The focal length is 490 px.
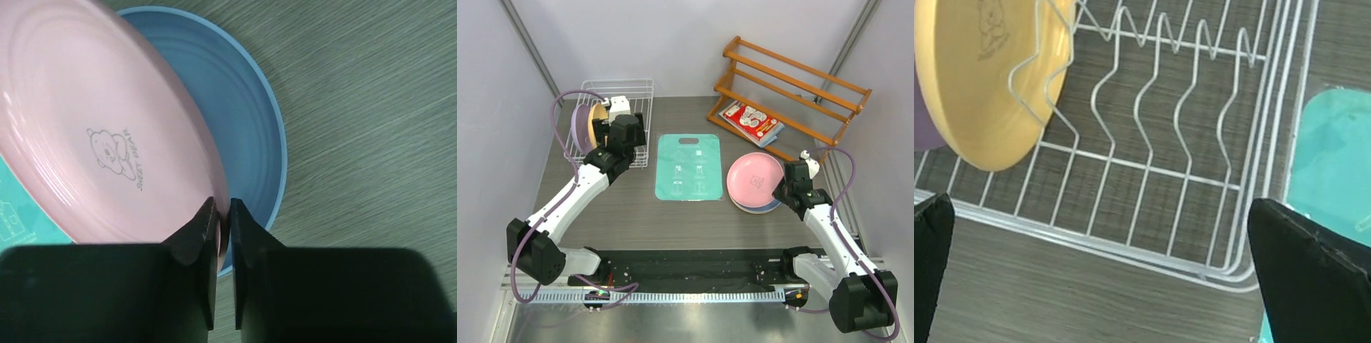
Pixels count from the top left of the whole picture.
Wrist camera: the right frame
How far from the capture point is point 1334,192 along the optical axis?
0.39 meters

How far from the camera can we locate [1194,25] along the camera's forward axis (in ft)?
1.41

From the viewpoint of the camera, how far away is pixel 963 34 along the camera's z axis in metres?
0.29

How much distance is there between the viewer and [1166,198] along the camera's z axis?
1.283ft

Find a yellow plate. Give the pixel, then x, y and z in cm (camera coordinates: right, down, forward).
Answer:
[984, 9], at (-10.3, -10.6, 31.1)

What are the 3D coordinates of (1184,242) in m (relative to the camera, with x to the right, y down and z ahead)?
(0.032, 0.054, 0.381)

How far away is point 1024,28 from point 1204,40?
155 mm

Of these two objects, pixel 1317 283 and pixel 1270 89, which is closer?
pixel 1317 283

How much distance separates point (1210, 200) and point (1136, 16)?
0.579 ft

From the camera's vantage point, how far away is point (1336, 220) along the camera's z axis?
37.9cm

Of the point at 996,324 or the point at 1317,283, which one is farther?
the point at 996,324

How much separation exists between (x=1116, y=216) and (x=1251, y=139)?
0.12 m

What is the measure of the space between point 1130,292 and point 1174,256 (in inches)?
1.68

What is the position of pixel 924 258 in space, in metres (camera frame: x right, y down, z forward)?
(-0.056, 0.022, 0.123)

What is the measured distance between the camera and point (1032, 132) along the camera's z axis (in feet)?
1.25

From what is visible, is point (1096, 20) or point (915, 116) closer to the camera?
point (915, 116)

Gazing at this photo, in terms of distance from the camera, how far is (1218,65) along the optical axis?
41.8 centimetres

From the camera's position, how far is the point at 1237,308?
36.7 centimetres
